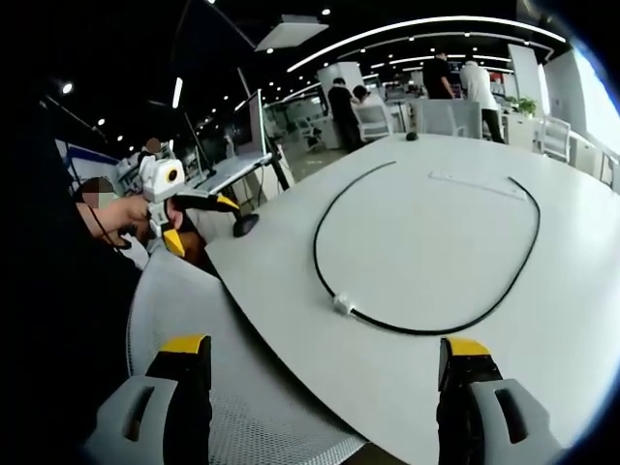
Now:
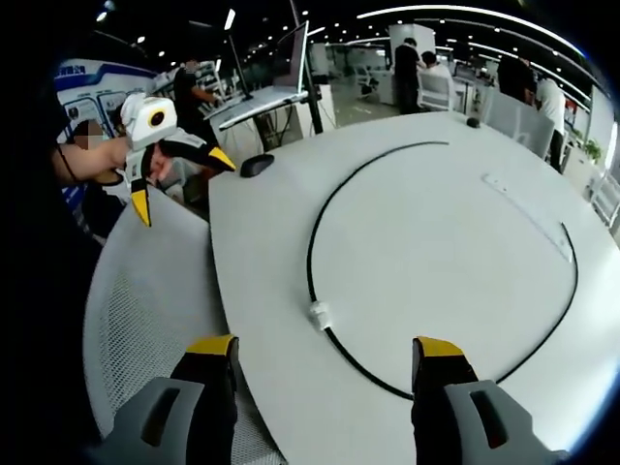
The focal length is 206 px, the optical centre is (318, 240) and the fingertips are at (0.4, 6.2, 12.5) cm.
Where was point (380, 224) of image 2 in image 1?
[362, 233]
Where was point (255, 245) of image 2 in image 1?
[269, 279]
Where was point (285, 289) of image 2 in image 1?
[307, 298]
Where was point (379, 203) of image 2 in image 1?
[356, 221]
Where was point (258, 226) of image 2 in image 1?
[265, 266]
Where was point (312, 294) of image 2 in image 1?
[331, 293]
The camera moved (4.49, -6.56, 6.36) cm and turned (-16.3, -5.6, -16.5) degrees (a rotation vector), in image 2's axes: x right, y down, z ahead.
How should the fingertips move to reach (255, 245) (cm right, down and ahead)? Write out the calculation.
In image 1: (269, 279)
Lens distortion: small
With the camera's turn undone = (269, 279) rotated by (16.3, 5.6, 16.5) degrees = (289, 208)
Shift in y = 208 - 245 = -37 px
Pixels from centre = 208 - 240 = -32 px
Depth = (focal length × move down - pixels from centre × move ahead) / shift = (206 × (-6.56) - (-32) × 6.36) / (-37) = (-1351.36 - (-203.52)) / (-37) = -1147.84 / (-37) = 31.0 cm
Right of the camera ≈ -9.9 cm
Down from the camera ≈ 0.8 cm
From the fingertips = (right, down, depth) - fingertips = (-9.9, 0.8, 31.0) - (0.4, 6.2, 12.5) = (-10.3, -5.4, 18.5) cm
Between the fingers? no
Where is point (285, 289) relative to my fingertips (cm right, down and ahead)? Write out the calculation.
In image 1: (307, 298)
Lens distortion: small
With the camera's turn undone = (307, 298) rotated by (16.3, 5.6, 16.5) degrees = (320, 236)
Shift in y = 236 - 289 = -53 px
Pixels from centre = 236 - 240 = -4 px
Depth = (focal length × move down - pixels from centre × move ahead) / shift = (206 × (-6.56) - (-4) × 6.36) / (-53) = (-1351.36 - (-25.44)) / (-53) = -1325.92 / (-53) = 25.0 cm
Right of the camera ≈ -4.2 cm
Down from the camera ≈ 6.0 cm
From the fingertips = (right, down, depth) - fingertips = (-4.2, 6.0, 25.0) - (0.4, 6.2, 12.5) = (-4.6, -0.2, 12.5) cm
Between the fingers? no
